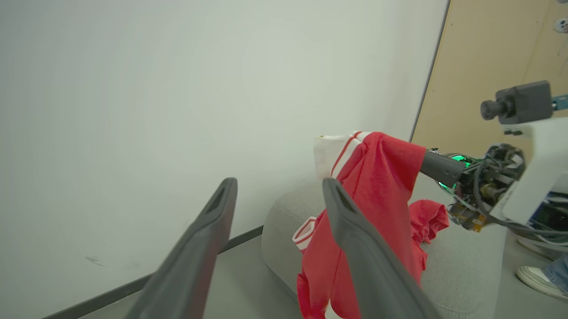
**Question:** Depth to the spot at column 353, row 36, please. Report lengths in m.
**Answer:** 1.007m

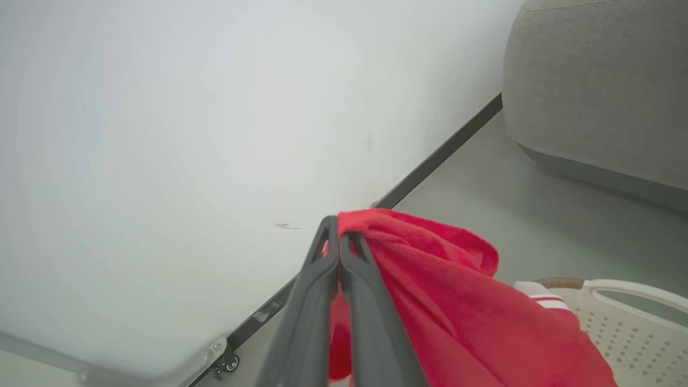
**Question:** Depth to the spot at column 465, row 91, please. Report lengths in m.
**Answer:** 0.693m

